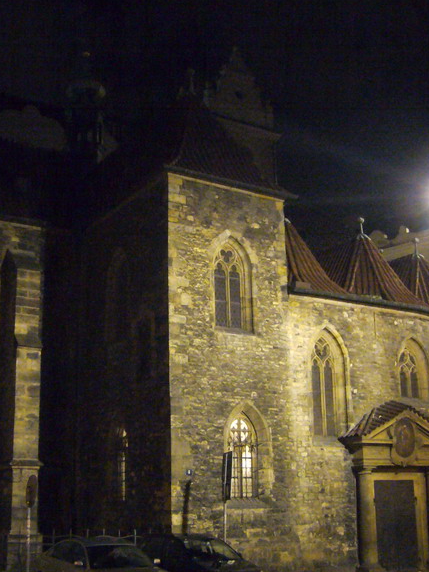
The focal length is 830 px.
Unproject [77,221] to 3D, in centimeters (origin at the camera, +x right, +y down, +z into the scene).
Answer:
(-454, -214, 2741)

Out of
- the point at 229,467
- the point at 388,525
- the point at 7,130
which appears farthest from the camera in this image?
the point at 7,130

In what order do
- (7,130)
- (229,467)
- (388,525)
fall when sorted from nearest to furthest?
(229,467) → (388,525) → (7,130)

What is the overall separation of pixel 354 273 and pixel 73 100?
17.6m

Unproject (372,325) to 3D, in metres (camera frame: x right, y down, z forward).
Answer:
(5.07, 1.26, 26.99)

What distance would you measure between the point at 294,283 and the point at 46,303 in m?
7.93

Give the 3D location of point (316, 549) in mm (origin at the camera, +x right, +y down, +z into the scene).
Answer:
(2838, 7349, 23512)

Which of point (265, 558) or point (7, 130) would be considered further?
point (7, 130)

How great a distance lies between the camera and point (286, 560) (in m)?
22.3

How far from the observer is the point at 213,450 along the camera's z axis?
2151cm

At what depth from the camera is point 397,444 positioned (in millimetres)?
25354

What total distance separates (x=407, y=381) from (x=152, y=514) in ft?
36.3

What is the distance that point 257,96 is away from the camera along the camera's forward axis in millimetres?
36056

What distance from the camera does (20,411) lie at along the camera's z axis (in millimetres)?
23454

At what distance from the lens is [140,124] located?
1170 inches

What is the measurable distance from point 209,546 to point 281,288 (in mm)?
8875

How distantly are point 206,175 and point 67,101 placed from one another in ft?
60.6

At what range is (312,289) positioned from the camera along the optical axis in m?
25.6

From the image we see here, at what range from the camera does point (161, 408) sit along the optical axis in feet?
69.9

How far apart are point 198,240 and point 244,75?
1474cm

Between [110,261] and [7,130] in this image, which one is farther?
[7,130]

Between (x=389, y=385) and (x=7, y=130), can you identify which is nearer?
(x=389, y=385)

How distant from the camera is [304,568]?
22.9 m
